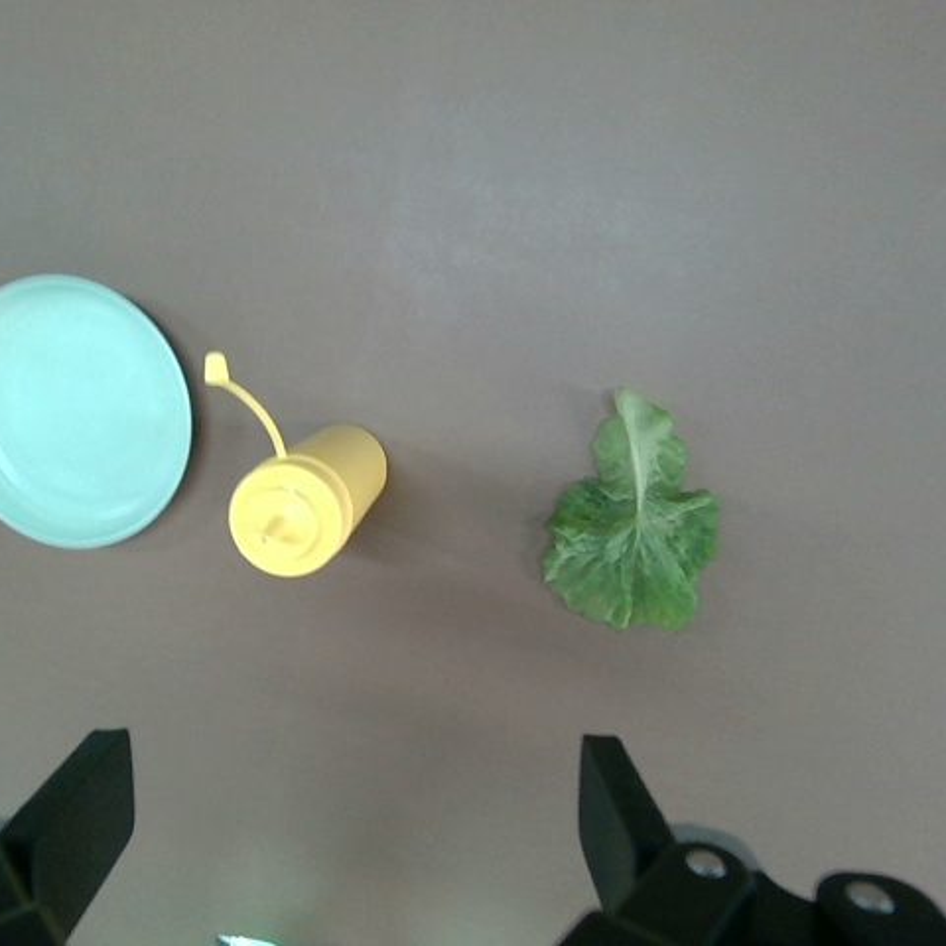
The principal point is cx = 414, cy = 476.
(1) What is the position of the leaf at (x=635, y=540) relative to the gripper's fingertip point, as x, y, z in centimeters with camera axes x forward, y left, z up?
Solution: (36.2, -16.3, 1.5)
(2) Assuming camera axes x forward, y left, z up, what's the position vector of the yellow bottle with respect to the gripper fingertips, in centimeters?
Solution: (22.8, 4.9, 4.4)
